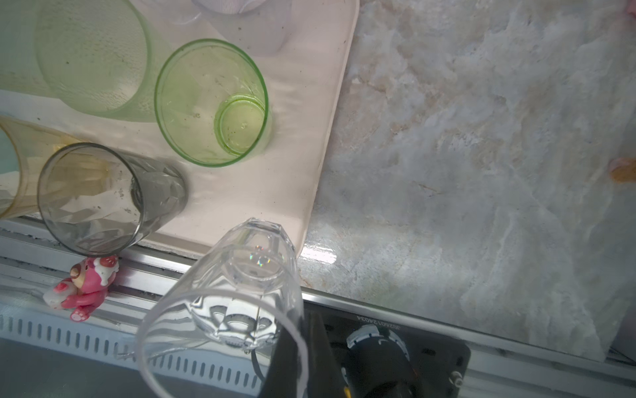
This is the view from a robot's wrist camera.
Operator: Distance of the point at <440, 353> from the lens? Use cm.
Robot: 23.9 cm
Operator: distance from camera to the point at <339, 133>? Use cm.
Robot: 22.1 cm
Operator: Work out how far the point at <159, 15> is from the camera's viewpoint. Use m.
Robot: 0.209 m
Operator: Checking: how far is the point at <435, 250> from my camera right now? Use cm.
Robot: 23.3 cm
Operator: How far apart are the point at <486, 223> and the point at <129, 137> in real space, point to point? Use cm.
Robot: 37.1 cm
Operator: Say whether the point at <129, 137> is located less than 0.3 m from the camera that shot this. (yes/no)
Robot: yes
